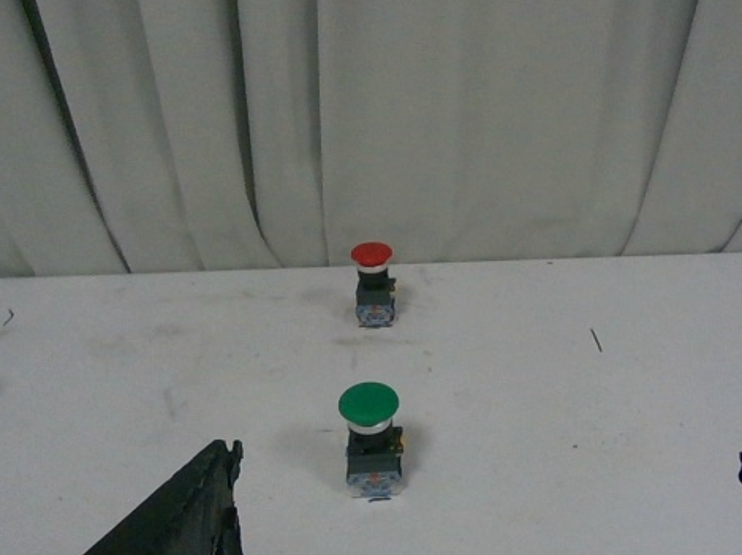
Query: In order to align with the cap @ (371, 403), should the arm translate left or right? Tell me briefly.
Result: Left, I think.
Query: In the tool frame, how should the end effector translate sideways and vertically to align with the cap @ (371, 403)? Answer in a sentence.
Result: It's 0.037 m to the left and 0.181 m down.
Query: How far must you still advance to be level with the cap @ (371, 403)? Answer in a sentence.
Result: The cap @ (371, 403) is 0.231 m ahead.
